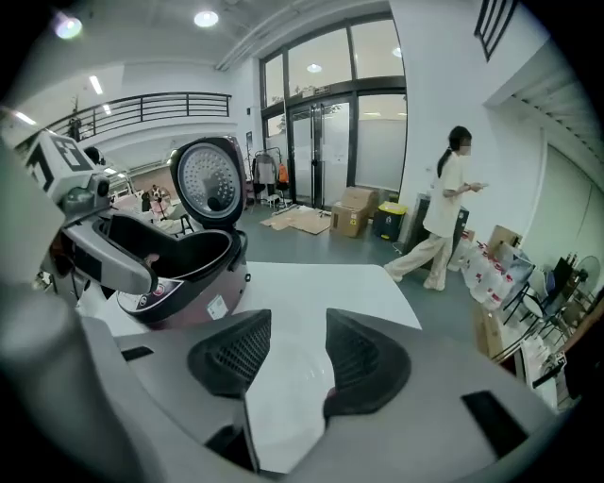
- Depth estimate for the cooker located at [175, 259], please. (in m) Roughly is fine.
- 0.4 m
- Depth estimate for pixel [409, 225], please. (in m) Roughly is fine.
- 1.9 m
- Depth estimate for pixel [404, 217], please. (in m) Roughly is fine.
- 1.9 m
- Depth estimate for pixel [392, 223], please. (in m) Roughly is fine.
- 1.9 m
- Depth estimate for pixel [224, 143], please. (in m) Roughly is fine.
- 0.3 m
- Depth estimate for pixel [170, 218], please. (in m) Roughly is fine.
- 1.7 m
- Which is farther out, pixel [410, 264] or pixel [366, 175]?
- Pixel [366, 175]
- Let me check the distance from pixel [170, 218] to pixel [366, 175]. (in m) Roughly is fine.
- 3.5 m
